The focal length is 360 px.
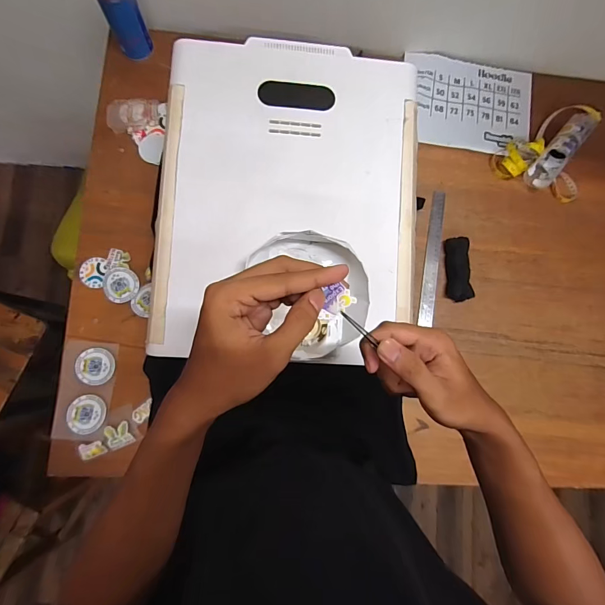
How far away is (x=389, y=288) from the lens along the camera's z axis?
1.844 feet

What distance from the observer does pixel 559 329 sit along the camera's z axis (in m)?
0.76

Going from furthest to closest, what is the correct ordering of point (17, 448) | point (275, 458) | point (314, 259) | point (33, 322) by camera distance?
point (17, 448) > point (33, 322) > point (275, 458) > point (314, 259)

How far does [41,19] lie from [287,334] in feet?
6.20

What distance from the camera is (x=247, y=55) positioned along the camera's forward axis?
1.895 feet

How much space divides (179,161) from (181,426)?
1.429 feet

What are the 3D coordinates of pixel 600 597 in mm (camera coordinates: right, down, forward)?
(269, 266, 324)

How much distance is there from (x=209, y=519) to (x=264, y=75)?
0.77 meters

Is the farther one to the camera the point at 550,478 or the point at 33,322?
the point at 33,322

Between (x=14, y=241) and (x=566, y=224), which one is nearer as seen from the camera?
(x=566, y=224)

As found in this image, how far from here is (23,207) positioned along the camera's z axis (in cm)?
153.2

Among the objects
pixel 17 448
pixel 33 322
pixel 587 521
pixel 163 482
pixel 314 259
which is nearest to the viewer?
pixel 163 482

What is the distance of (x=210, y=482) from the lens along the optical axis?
2.192ft

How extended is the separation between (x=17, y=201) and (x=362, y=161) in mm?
1631

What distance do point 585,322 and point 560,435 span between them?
243 mm

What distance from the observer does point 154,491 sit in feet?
0.95

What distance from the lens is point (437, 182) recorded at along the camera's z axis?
77.8cm

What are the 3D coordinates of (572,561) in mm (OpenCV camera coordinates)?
(245, 235, 326)

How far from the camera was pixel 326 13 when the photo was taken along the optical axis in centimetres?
104.2

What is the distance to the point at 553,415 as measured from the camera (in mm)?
734

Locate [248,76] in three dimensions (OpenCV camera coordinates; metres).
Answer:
(-0.087, -0.362, 0.575)

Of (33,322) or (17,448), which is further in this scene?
(17,448)

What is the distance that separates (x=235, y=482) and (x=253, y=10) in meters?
1.19
